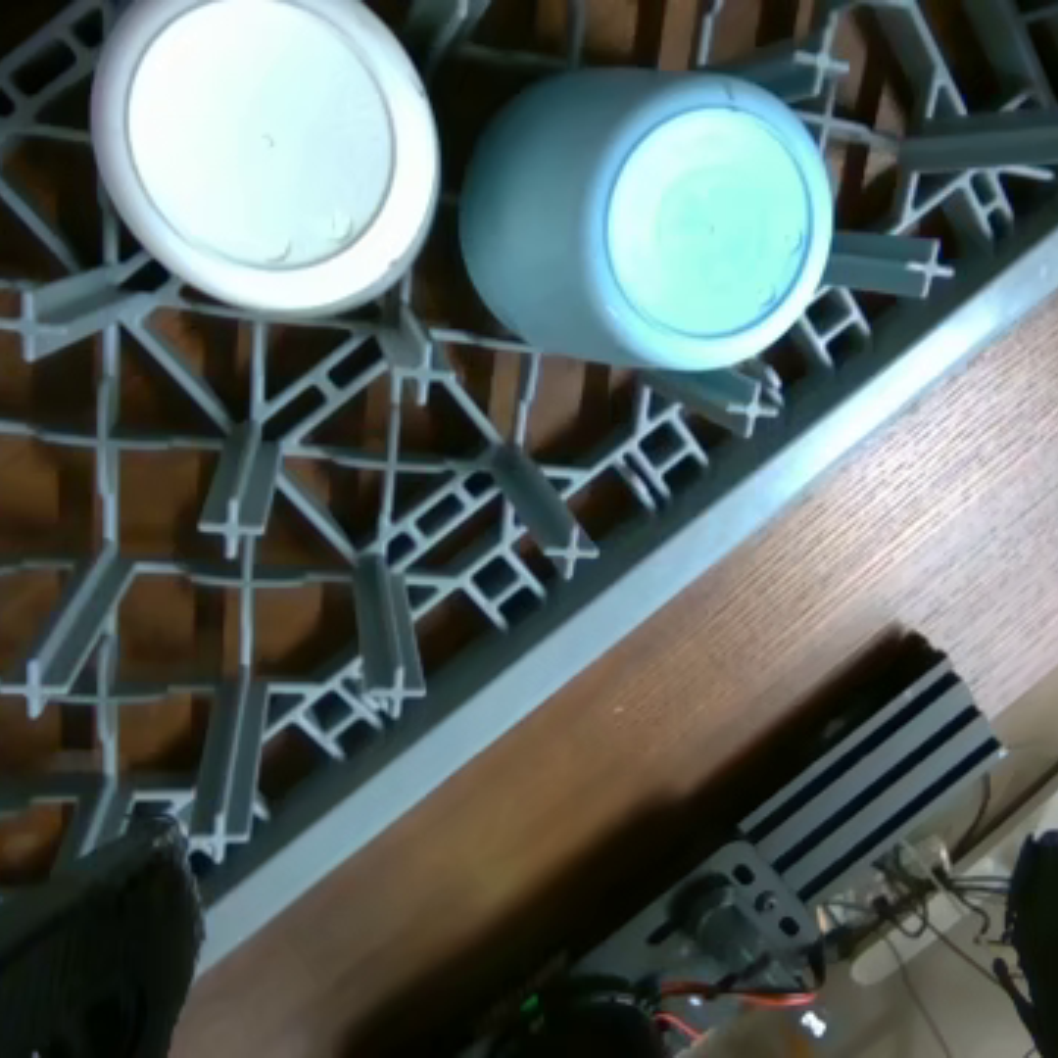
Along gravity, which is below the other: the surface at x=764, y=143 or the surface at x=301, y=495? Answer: the surface at x=301, y=495
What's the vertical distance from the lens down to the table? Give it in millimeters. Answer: 292mm
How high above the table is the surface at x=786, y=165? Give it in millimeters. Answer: 109mm
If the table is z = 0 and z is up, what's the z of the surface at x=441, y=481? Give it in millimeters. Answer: 17mm
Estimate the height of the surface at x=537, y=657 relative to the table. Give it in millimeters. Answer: 32mm
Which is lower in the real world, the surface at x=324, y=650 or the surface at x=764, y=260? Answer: the surface at x=324, y=650
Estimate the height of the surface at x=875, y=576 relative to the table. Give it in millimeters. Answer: 0mm
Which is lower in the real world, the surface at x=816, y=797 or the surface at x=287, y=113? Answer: the surface at x=816, y=797
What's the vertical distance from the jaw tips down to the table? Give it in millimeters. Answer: 219mm
